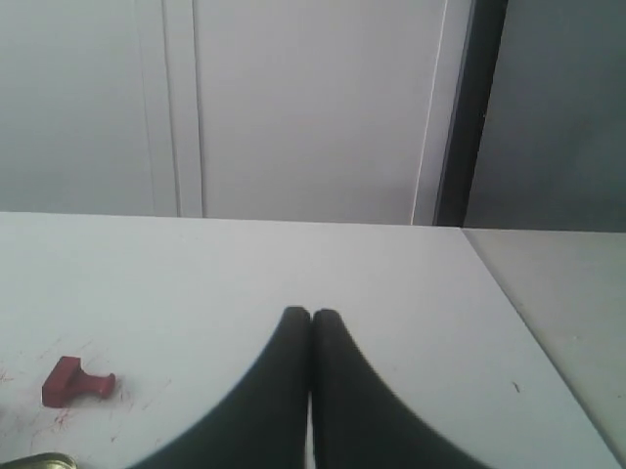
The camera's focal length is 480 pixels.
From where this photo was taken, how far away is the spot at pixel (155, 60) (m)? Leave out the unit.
0.789

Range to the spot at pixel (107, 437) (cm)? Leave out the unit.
41.4

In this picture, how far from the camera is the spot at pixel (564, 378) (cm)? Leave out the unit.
48.3

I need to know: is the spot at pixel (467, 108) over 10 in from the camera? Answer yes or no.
yes

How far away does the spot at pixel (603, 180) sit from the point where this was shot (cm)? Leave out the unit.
85.1

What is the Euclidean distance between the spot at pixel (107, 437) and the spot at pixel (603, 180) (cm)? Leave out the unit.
84.9

